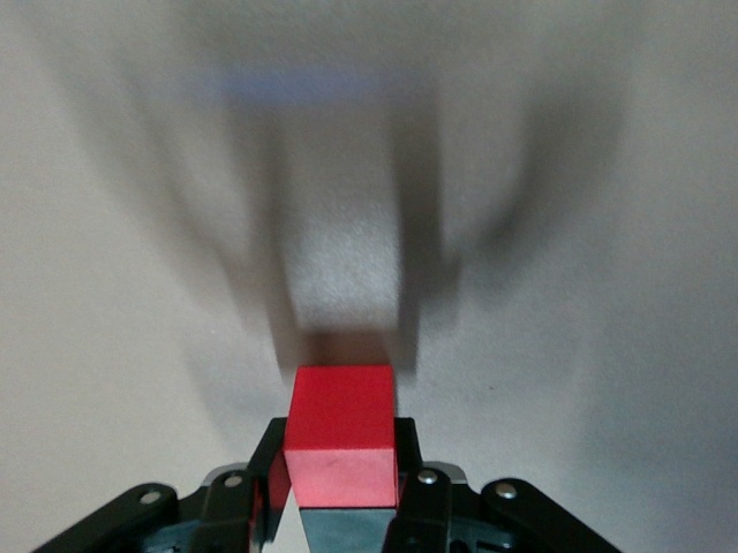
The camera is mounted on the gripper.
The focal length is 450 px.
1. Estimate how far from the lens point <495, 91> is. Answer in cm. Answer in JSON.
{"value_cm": 11.3}
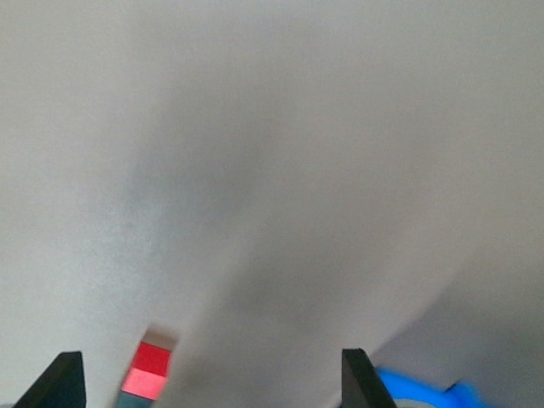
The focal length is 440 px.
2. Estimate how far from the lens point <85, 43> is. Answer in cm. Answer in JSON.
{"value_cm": 31.6}
